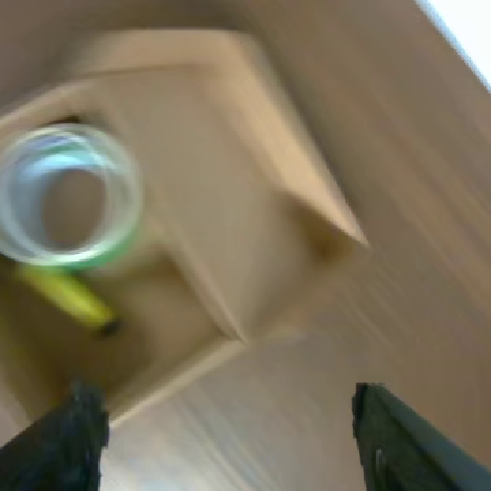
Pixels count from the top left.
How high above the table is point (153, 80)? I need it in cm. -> 4.9 cm
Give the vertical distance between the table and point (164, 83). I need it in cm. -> 4.0 cm
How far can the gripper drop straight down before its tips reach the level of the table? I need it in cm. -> 28.3 cm
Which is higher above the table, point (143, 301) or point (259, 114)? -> point (259, 114)
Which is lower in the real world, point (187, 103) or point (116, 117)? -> point (187, 103)
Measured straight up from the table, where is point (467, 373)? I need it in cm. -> 0.0 cm
